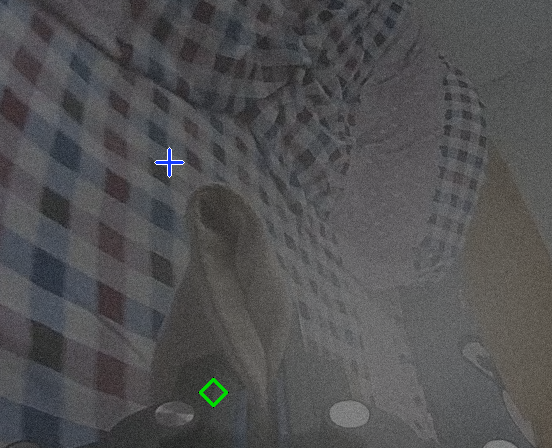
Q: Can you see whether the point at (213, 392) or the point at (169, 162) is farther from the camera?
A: Out of the point at (213, 392) and the point at (169, 162), the one further from the camera is the point at (169, 162).
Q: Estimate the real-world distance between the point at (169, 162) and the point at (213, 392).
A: The Euclidean distance from the point at (169, 162) to the point at (213, 392) measures 37.1cm.
